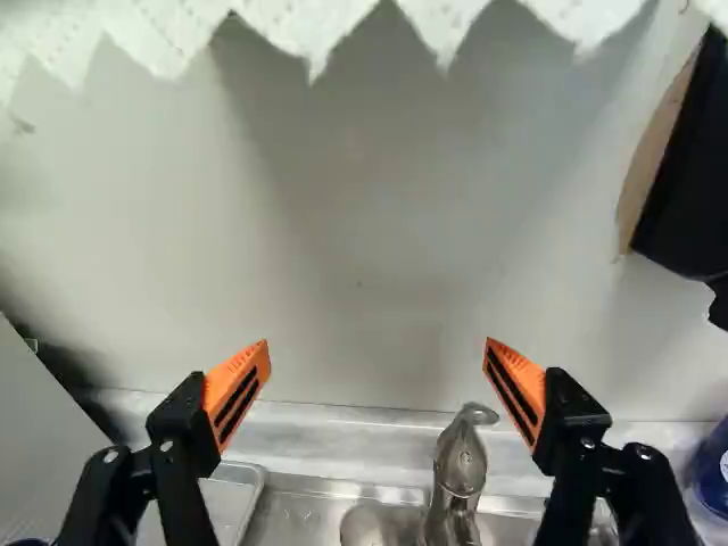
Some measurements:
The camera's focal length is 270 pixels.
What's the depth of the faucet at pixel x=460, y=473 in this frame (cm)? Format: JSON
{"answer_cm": 23.5}
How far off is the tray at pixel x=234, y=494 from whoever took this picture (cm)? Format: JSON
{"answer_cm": 37.9}
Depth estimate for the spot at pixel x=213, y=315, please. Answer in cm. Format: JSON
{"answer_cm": 33.3}
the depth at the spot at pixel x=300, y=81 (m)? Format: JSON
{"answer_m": 0.207}
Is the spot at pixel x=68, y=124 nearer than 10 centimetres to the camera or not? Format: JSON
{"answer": false}
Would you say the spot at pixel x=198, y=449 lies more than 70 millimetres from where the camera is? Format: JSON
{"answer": true}
